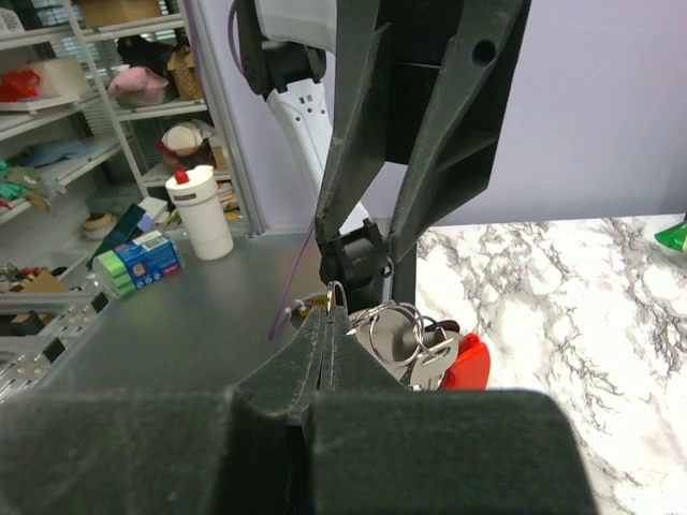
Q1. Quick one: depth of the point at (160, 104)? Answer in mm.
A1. 2257 millimeters.

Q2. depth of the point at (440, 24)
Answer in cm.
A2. 17 centimeters.

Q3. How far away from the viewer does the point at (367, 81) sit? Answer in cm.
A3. 16 centimeters.

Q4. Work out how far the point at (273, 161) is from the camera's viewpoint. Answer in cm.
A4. 83 centimeters.

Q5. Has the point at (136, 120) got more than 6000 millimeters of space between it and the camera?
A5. Nope.

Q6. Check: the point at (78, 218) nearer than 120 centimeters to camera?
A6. Nope.

